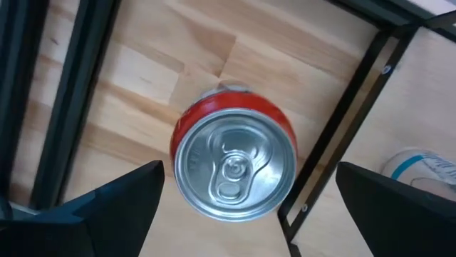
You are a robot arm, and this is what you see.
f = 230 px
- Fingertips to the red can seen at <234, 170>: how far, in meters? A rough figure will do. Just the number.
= 0.01
